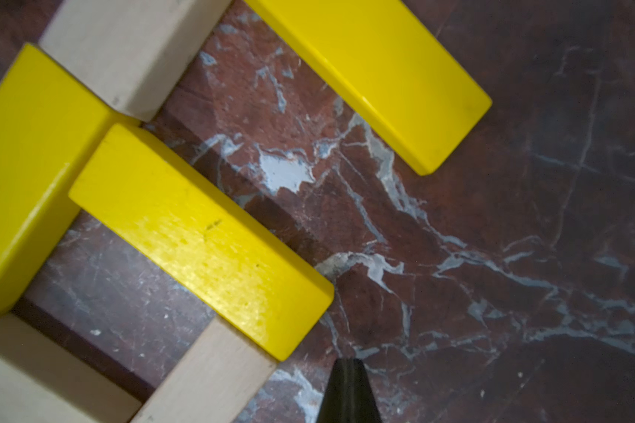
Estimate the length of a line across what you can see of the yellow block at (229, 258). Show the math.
Actual size: about 9.0 cm
Edges: (94, 153), (313, 324)
Apparent size = sqrt((313 - 94)^2 + (324 - 153)^2) = 278 px
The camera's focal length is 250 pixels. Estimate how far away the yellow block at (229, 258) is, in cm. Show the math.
Distance from the camera = focal length * actual size / apparent size = 250 * 9.0 / 278 = 8.1 cm
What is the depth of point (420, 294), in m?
0.107
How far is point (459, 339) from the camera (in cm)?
11.0
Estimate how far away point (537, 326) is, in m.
0.110
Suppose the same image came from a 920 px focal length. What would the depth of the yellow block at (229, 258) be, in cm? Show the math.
Distance from the camera = focal length * actual size / apparent size = 920 * 9.0 / 278 = 29.8 cm
